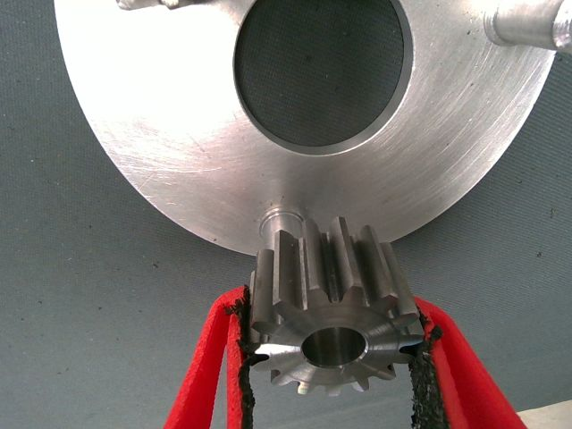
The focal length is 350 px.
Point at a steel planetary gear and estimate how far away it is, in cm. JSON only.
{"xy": [334, 316], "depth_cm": 7.5}
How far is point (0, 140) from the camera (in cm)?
10.4
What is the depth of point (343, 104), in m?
0.110
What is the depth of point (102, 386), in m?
0.174
